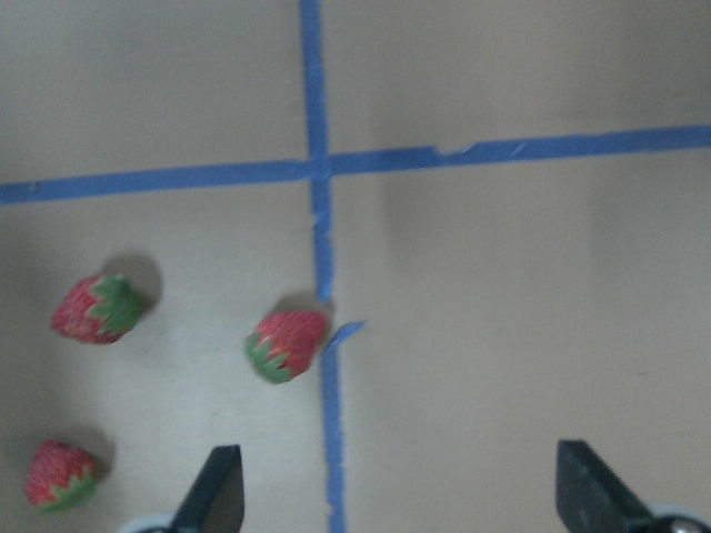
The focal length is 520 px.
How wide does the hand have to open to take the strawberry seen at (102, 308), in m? About 0.037m across.
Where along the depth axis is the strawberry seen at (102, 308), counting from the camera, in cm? I'd estimate 27.7cm.
